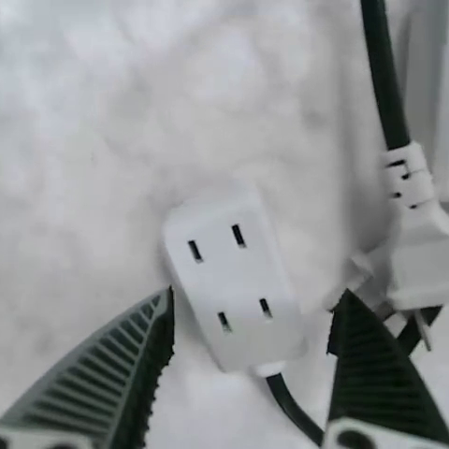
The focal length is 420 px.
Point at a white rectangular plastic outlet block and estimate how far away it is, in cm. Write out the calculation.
Location: (232, 277)
Endpoints: (201, 196), (263, 365)
Size in pixels = sqrt((263 - 201)^2 + (365 - 196)^2) = 180 px
Physical size: about 5.4 cm
Depth = focal length * physical size / size in pixels = 420 * 5.4 / 180 = 12.6 cm
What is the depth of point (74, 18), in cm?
10.3
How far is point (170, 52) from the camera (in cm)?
10.5
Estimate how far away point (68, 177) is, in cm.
11.8
